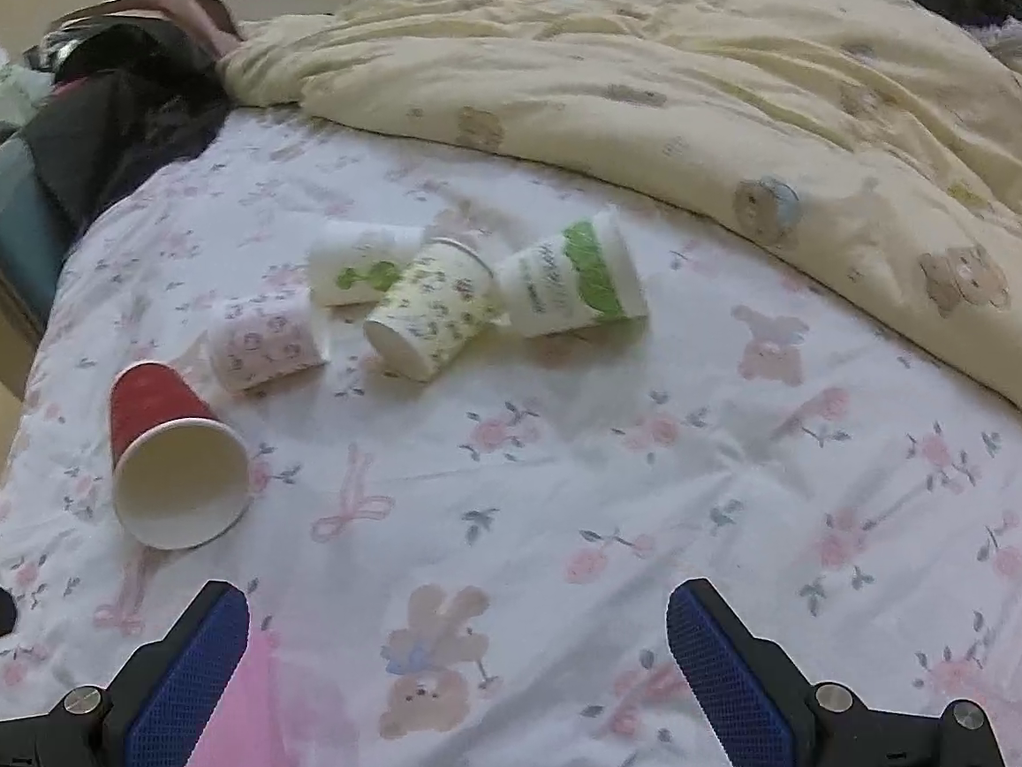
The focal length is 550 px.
Would a robot be mistaken if it reported that the green-and-white cup lettered PAPERCUPS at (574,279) appears left of the red paper cup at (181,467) in the camera image?
Answer: yes
If the red paper cup and the green-and-white cup lettered PAPERCUPS traded places in a tray, with the red paper cup moving to where the green-and-white cup lettered PAPERCUPS is, which way in the image would the red paper cup move, left or right?
Answer: right
Trimming the image upward from its lower edge, which of the red paper cup or the green-and-white cup lettered PAPERCUPS is the last to be trimmed off?
Answer: the green-and-white cup lettered PAPERCUPS
In pixel coordinates with the origin at the top-left and y increasing downward, which has the smaller y value: the green-and-white cup lettered PAPERCUPS or the red paper cup?
Answer: the green-and-white cup lettered PAPERCUPS
